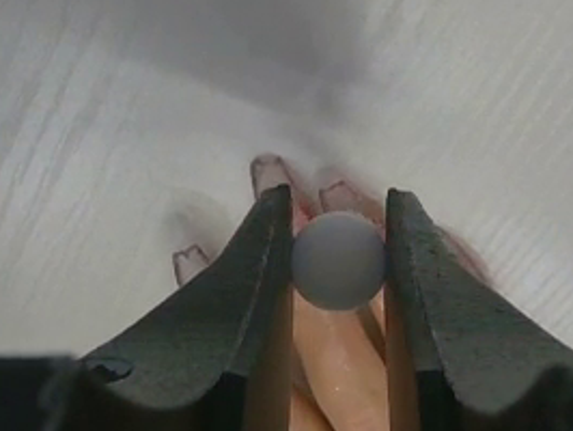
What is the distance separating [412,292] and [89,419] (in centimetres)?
6.1

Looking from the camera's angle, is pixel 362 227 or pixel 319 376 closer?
pixel 362 227

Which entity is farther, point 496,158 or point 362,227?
point 496,158

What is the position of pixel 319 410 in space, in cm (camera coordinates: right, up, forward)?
(0.8, -4.3, 19.7)

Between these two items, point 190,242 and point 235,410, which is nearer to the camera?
point 235,410

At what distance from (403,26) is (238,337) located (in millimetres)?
81

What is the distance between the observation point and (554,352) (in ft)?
0.268

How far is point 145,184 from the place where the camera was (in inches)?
6.72

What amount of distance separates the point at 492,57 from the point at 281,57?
0.040 meters

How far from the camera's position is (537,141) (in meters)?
0.170

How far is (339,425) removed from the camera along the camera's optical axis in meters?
0.197

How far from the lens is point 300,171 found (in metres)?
0.171

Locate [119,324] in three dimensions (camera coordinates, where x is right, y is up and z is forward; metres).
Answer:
(-0.038, -0.024, 0.202)

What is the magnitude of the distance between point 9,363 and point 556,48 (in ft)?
0.452

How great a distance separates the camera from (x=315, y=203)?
0.175m

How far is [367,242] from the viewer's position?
0.127 m

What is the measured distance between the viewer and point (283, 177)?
0.169m
